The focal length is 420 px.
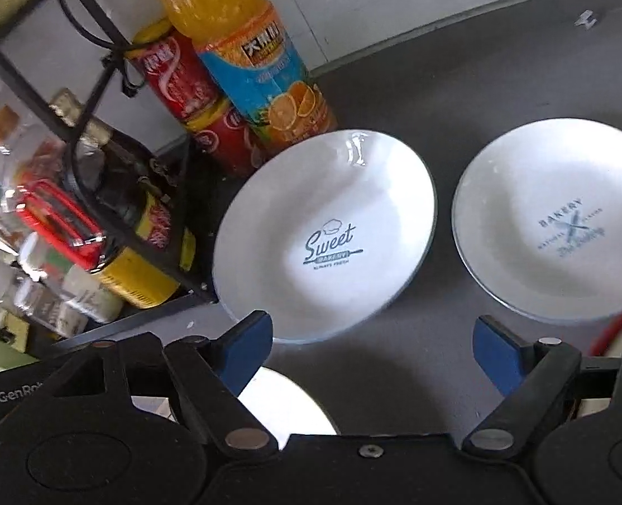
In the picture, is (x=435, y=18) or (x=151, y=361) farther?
(x=435, y=18)

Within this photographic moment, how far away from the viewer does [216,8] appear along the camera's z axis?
28.4 cm

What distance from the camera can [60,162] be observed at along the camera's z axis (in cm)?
29.8

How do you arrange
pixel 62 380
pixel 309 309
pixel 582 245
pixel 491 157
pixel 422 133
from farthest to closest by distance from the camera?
pixel 422 133, pixel 309 309, pixel 491 157, pixel 582 245, pixel 62 380

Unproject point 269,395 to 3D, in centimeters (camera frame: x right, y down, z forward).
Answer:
(-3.3, 10.8, 29.9)

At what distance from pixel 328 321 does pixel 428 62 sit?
304 mm

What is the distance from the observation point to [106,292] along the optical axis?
427mm

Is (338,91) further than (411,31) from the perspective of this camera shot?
Yes

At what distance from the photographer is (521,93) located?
351 millimetres

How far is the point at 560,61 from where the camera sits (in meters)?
0.346

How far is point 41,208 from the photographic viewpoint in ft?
0.962

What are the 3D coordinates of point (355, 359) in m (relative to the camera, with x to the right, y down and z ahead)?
(0.033, 0.082, 0.306)

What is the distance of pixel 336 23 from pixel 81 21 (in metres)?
0.272

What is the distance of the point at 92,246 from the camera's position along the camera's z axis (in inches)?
13.06

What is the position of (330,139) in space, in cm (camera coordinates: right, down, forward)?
(1.8, -10.7, 38.3)

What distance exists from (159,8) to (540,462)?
0.446 metres

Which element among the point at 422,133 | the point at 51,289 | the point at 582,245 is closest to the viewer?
the point at 582,245

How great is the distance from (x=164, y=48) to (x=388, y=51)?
236 mm

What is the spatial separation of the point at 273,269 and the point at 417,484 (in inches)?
13.10

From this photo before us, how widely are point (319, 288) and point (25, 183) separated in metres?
0.269

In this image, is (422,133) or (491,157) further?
(422,133)

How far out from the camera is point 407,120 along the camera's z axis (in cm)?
39.9

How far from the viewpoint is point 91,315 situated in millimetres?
429
